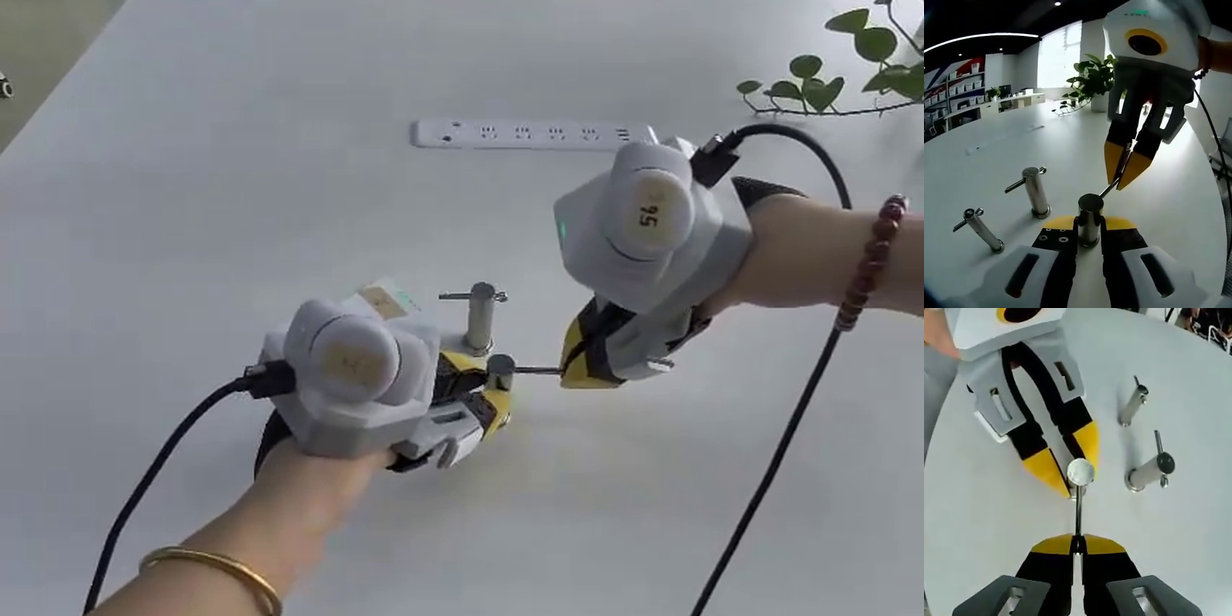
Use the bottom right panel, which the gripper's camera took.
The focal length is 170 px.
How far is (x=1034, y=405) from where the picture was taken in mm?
206

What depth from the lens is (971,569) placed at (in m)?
0.136

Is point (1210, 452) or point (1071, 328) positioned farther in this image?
point (1071, 328)

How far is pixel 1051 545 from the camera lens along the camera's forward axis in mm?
89

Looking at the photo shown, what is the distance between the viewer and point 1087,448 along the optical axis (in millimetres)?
133

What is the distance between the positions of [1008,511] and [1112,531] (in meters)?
0.108

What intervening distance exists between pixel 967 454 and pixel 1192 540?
299 millimetres

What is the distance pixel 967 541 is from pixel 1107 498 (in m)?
0.160

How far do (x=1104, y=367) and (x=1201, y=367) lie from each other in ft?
0.928

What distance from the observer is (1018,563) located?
0.147m

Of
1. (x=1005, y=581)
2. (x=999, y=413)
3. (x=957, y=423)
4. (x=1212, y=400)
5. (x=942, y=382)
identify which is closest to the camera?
(x=1005, y=581)

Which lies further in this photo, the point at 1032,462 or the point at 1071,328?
the point at 1071,328

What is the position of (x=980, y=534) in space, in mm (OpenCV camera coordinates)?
(-102, 78, 151)

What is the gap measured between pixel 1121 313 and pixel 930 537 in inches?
24.61

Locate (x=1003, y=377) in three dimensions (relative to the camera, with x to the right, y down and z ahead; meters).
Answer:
(-0.050, -0.057, 0.099)

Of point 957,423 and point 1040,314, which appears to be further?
point 957,423

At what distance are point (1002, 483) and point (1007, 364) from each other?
0.395ft

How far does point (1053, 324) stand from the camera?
9.0 centimetres

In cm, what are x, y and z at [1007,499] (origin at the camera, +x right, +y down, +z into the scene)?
(-7.3, 3.9, 16.7)

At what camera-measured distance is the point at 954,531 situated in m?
0.147

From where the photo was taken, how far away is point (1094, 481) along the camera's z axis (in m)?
0.183

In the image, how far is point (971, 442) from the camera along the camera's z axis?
0.182 m

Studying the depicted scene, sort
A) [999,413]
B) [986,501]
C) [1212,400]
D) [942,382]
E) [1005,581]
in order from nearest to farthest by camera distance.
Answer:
[1005,581], [999,413], [986,501], [942,382], [1212,400]
